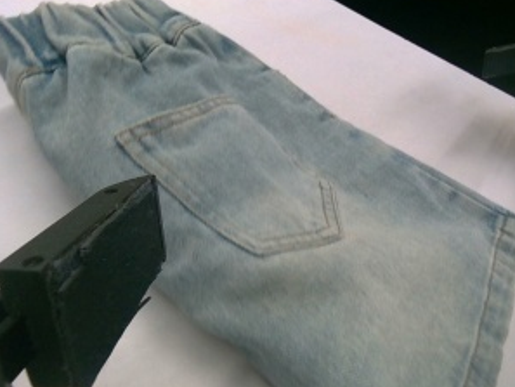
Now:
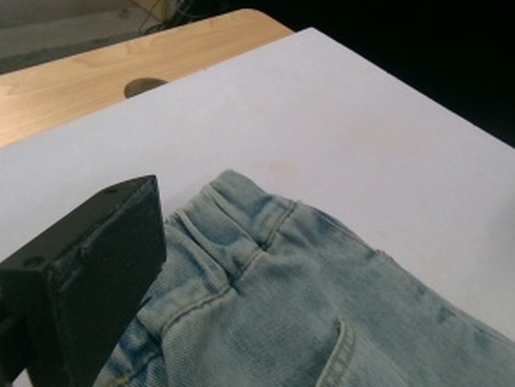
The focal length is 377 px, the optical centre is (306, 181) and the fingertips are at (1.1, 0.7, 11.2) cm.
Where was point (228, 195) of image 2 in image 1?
[142, 5]
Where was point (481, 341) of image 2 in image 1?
[354, 134]
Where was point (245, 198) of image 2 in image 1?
[157, 10]
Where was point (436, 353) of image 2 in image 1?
[313, 139]
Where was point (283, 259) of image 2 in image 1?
[184, 50]
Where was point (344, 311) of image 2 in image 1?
[236, 101]
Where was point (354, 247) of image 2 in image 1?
[252, 62]
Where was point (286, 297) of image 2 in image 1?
[182, 71]
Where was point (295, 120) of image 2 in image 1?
[233, 15]
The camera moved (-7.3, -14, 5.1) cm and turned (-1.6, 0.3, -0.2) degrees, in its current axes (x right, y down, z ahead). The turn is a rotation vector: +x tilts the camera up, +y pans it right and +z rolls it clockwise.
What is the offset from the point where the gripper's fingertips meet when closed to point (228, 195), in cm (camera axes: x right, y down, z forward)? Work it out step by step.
Same point in image 1: (142, 5)
Lens distortion: small
With the camera's turn undone = (142, 5) rotated by (1.6, -0.3, 0.2) degrees = (138, -9)
Parallax in y = -9 - 195 = -204 px
Pixels from centre = -9 - 181 = -190 px
Depth = (focal length * move down - pixels from centre * move ahead) / parallax = (377 * (-14) - (-190) * 5.1) / (-204) = (-5278 - (-969)) / (-204) = -4309 / (-204) = 21.1 cm
Right of the camera = (x - centre x) * depth / focal length = (228 - 306) * 21.1 / 377 = -4.4 cm
Down from the camera = (y - centre y) * depth / focal length = (195 - 181) * 21.1 / 377 = 0.8 cm
Offset = (right, down, depth) - fingertips = (-4.4, 0.8, 21.1) - (1.1, 0.7, 11.2) = (-5.5, 0.1, 9.9) cm
Between the fingers? no
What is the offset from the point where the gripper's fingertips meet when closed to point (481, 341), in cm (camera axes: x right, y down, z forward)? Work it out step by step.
Same point in image 1: (354, 134)
Lens distortion: small
With the camera's turn undone = (354, 134) rotated by (1.6, -0.3, 0.2) degrees = (352, 123)
Parallax in y = 123 - 341 = -218 px
Pixels from centre = 123 - 181 = -58 px
Depth = (focal length * move down - pixels from centre * move ahead) / parallax = (377 * (-14) - (-58) * 5.1) / (-218) = (-5278 - (-295.8)) / (-218) = -4982.2 / (-218) = 22.9 cm
Right of the camera: about 10.7 cm
Down from the camera: about 9.8 cm
Offset = (right, down, depth) - fingertips = (10.7, 9.8, 22.9) - (1.1, 0.7, 11.2) = (9.6, 9.1, 11.7) cm
Between the fingers? no
